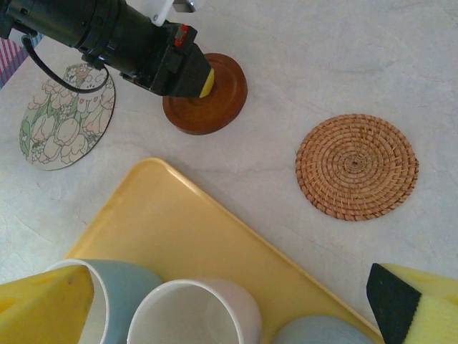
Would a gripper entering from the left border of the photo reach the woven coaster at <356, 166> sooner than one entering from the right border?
No
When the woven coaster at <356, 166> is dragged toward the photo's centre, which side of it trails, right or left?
Right
